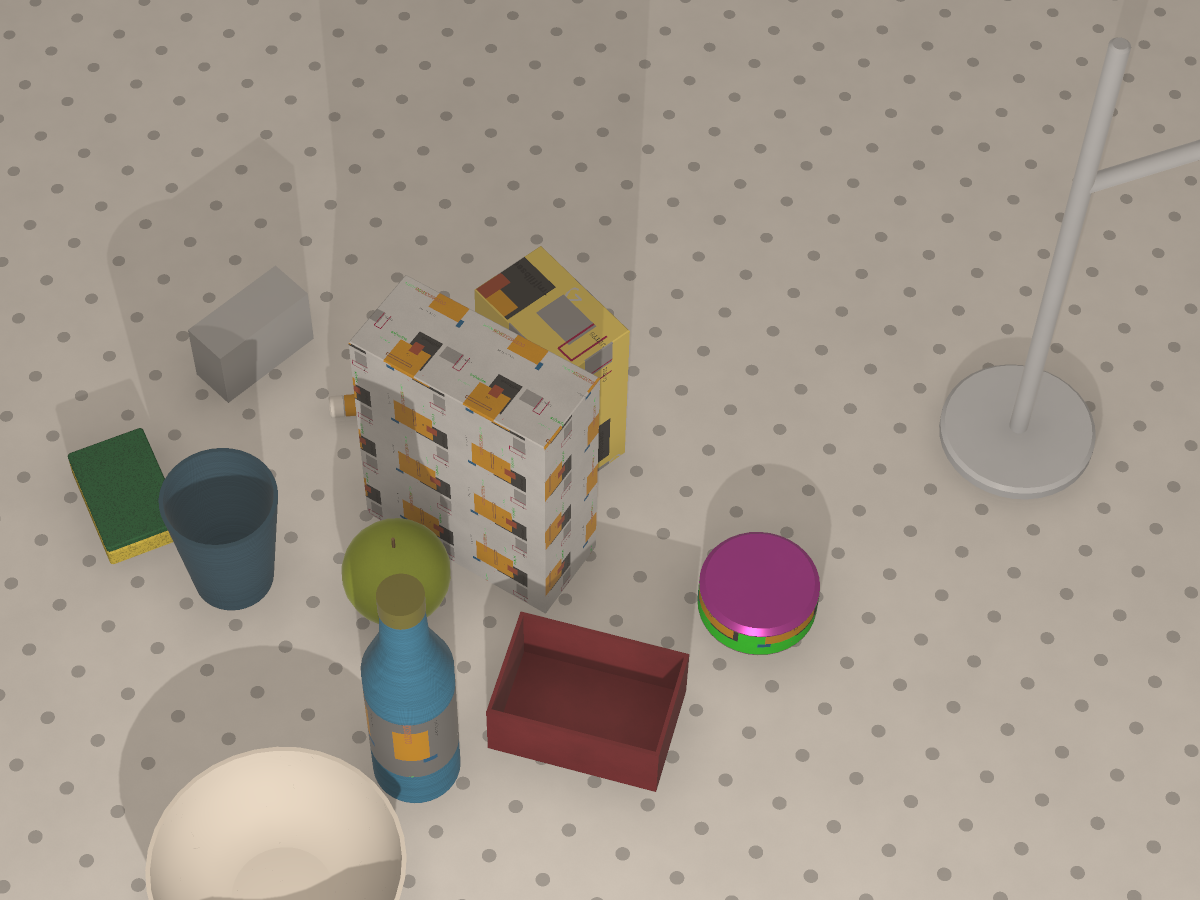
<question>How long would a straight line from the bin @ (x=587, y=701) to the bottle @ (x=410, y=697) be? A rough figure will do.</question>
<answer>0.2 metres</answer>
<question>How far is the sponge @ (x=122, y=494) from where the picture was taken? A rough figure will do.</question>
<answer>1.9 metres</answer>
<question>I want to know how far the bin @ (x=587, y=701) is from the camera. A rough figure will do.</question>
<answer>1.8 metres</answer>
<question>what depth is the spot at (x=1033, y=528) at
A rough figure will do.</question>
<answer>1.9 metres</answer>
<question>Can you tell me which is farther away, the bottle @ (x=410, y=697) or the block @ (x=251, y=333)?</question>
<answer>The block</answer>
